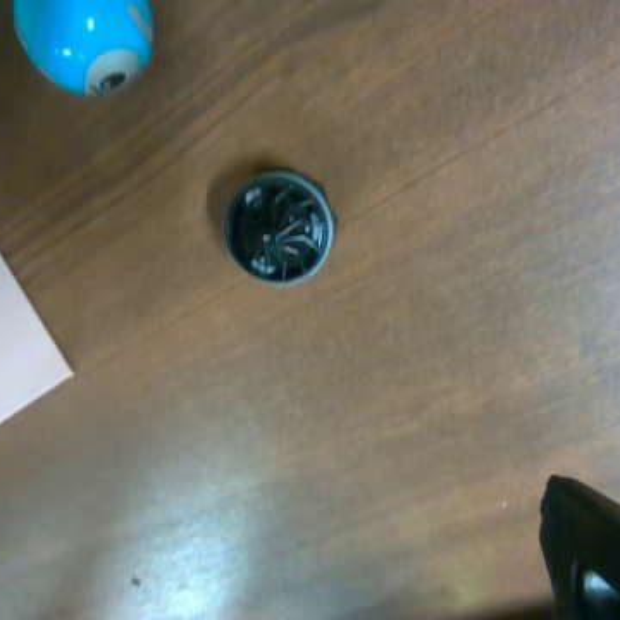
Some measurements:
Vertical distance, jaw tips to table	20 centimeters.
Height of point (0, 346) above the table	4 centimeters.
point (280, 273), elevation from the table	2 centimeters.
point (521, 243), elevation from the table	0 centimeters.
